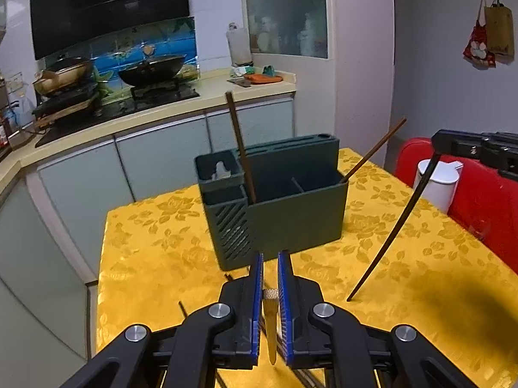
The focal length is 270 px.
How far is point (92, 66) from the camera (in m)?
0.910
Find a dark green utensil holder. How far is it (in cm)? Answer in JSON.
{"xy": [297, 213], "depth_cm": 37.1}
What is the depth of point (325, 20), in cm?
73.6
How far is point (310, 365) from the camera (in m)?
0.065
